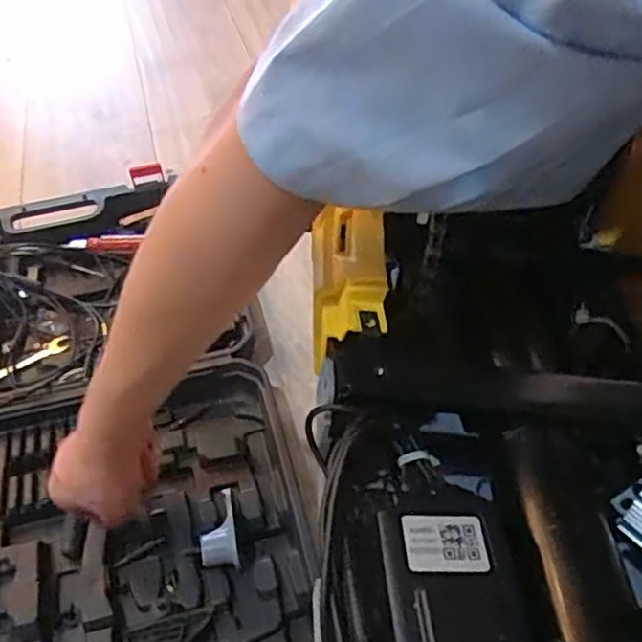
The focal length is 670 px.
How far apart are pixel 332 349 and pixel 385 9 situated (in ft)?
0.564

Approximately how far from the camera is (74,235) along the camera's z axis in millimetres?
803

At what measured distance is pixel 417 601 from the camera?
0.880ft

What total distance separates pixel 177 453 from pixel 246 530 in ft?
0.359

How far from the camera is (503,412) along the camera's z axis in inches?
15.14

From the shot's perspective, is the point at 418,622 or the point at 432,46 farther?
the point at 418,622

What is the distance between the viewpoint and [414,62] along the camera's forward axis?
242 millimetres

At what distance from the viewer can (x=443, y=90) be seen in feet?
0.803

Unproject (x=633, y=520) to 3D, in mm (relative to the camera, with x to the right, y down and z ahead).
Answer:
(156, 101, 341)

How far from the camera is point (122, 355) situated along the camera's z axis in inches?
14.28

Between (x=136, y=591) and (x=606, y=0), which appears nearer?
(x=606, y=0)

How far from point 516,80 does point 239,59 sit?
1.236 metres

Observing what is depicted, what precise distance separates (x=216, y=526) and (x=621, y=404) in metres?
0.334

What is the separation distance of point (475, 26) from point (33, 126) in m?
0.922

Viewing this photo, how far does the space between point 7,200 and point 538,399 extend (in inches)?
34.39

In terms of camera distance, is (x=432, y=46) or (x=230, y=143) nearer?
(x=432, y=46)

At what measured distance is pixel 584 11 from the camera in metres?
0.210

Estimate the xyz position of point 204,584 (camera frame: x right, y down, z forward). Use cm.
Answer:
(-9.4, 21.1, 51.8)

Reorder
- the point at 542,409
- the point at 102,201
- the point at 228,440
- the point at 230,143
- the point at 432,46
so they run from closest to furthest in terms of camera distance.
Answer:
the point at 432,46
the point at 230,143
the point at 542,409
the point at 228,440
the point at 102,201

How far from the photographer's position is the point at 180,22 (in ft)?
4.479

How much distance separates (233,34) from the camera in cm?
137.0

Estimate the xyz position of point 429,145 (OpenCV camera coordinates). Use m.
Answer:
(0.040, -0.066, 0.262)

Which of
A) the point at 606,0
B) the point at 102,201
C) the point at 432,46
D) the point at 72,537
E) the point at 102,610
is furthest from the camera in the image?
the point at 102,201
